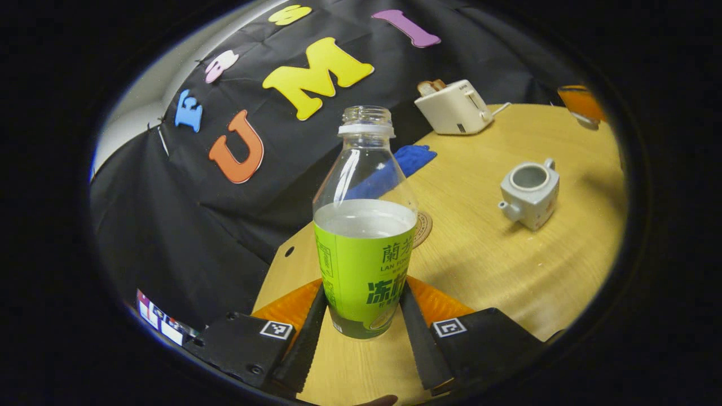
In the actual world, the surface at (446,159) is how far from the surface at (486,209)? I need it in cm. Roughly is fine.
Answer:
About 24 centimetres apart.
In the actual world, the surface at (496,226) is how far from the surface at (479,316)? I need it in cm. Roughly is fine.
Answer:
About 18 centimetres apart.
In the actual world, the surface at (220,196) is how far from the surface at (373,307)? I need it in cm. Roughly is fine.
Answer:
About 83 centimetres apart.
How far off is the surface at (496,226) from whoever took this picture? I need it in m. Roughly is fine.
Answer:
Roughly 0.19 metres from the viewpoint.
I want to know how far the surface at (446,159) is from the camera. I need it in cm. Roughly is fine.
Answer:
42 centimetres.
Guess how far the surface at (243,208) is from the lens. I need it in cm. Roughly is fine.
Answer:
Roughly 65 centimetres.
